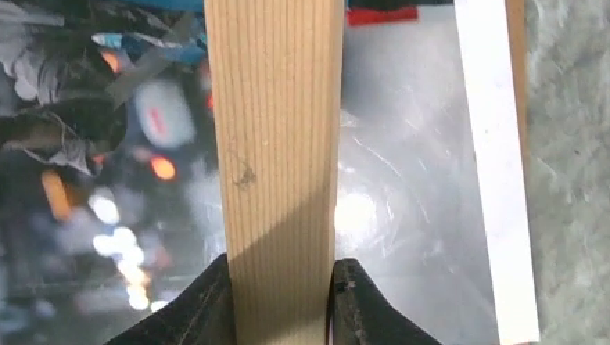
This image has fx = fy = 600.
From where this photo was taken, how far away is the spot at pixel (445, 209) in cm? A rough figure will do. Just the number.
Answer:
23
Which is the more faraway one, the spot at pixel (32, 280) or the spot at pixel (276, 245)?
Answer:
spot at pixel (32, 280)
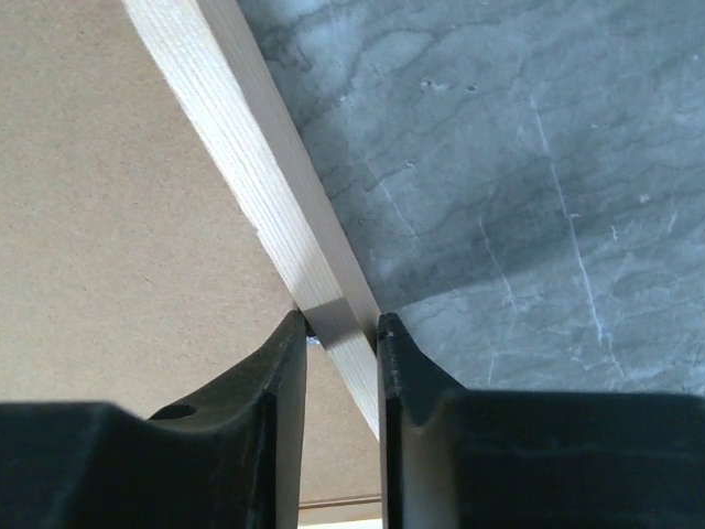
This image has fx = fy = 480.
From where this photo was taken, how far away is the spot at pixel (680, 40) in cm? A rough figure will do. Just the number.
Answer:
10
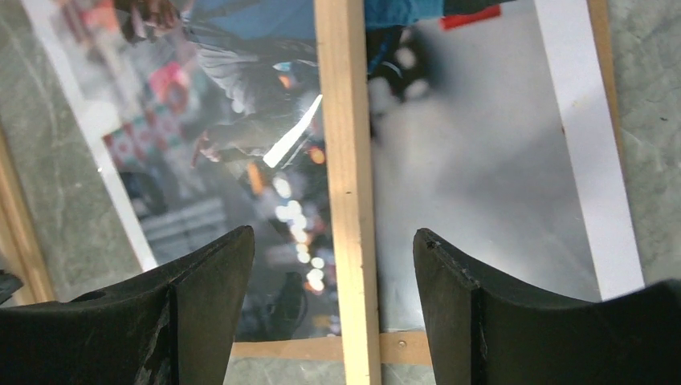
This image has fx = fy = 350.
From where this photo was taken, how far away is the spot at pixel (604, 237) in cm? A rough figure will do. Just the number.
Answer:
15
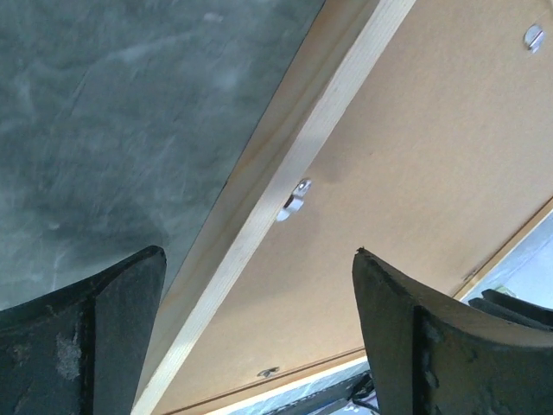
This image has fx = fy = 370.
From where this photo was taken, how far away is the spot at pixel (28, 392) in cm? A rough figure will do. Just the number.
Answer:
7
